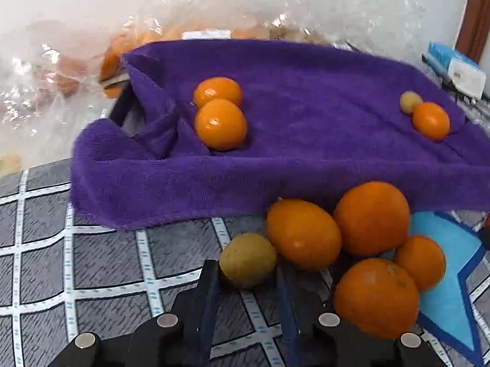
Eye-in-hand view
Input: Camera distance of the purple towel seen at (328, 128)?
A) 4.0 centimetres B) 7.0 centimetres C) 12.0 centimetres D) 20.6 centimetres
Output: D)
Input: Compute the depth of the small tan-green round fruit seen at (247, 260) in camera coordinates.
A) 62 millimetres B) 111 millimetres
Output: B)
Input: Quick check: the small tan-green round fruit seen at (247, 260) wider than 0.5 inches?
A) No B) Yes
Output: B)
